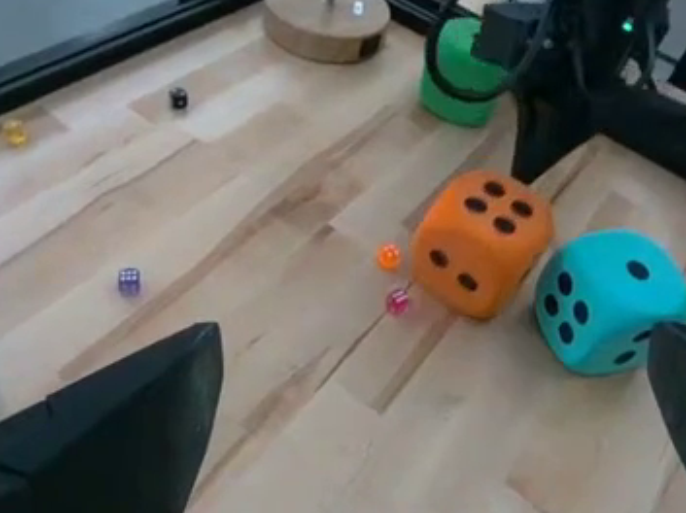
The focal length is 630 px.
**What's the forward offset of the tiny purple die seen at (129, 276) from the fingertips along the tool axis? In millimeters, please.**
298

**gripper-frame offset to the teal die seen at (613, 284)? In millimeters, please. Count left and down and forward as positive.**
[-146, 123, 296]

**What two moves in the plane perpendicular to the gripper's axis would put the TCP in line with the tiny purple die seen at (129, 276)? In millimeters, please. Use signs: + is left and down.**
[185, 119]

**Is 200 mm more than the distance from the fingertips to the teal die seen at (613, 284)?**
No.

